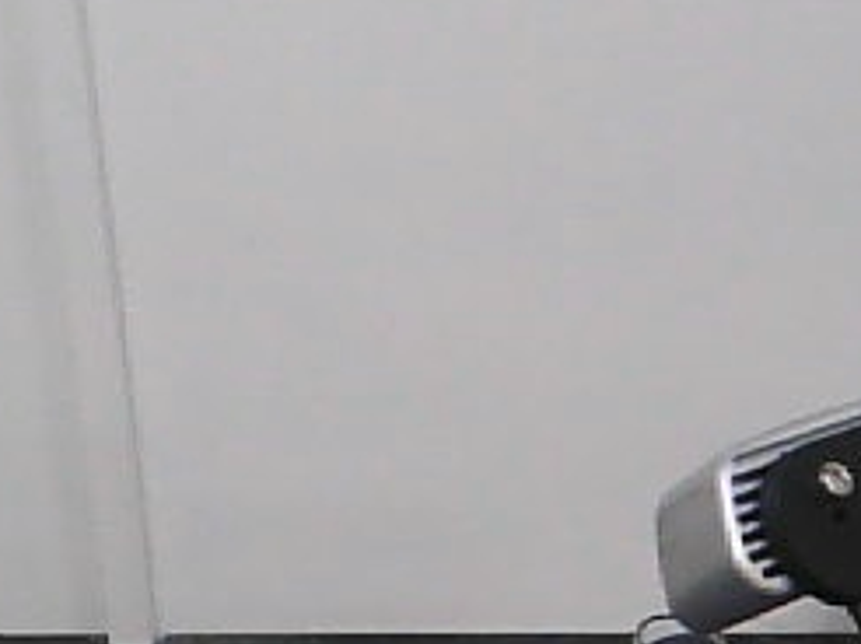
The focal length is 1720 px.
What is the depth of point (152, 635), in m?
0.995
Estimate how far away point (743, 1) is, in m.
0.855
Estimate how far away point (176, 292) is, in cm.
91.9
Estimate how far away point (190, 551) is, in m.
0.985
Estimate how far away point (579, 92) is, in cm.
87.4
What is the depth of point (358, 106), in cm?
87.5
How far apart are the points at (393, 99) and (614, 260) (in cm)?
14.3
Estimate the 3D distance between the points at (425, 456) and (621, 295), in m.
0.145
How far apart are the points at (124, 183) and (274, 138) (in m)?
0.082
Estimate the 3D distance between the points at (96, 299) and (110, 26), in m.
0.141
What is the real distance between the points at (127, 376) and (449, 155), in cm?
21.1
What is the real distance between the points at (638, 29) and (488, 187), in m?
0.112
